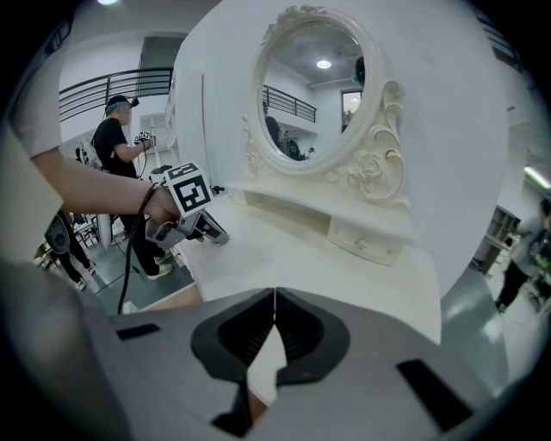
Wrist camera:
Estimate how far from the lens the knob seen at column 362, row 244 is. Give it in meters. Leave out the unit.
0.25
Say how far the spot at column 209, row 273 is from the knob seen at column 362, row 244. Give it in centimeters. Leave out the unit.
33
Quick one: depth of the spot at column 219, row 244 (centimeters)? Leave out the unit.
33
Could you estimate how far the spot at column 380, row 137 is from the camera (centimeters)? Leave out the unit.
23
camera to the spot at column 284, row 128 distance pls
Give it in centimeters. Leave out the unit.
47
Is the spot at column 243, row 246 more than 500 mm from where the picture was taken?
no
